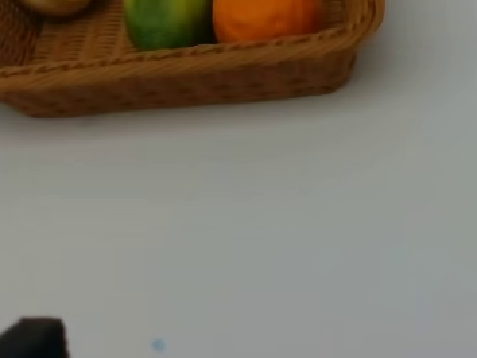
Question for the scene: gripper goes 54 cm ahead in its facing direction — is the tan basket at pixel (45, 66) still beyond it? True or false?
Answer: False.
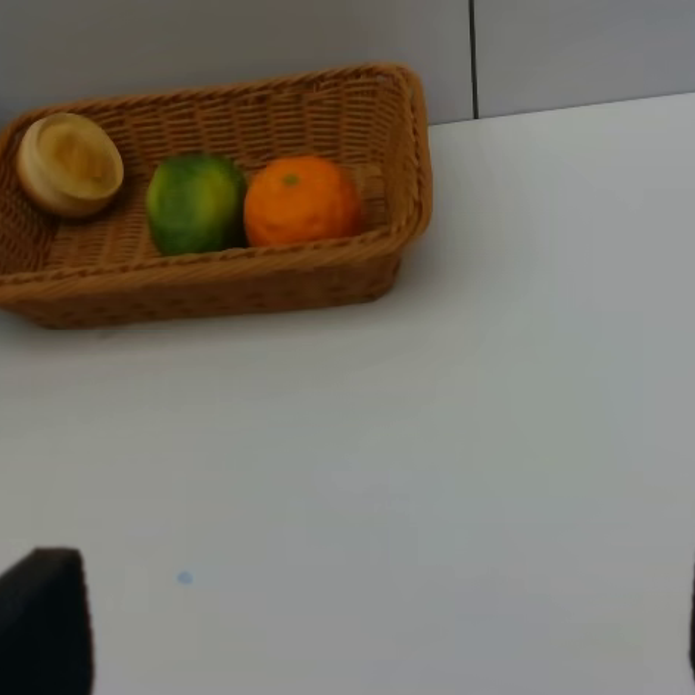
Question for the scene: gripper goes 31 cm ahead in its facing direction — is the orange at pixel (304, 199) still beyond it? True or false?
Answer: True.
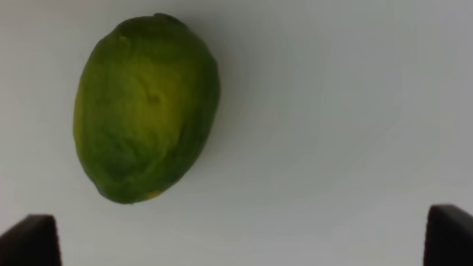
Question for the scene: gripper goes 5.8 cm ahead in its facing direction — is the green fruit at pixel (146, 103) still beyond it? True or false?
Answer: True.
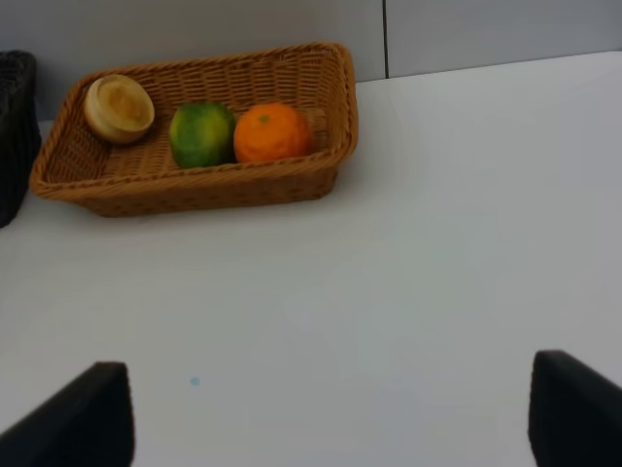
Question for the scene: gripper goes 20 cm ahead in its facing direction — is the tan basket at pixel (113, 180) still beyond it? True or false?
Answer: True.
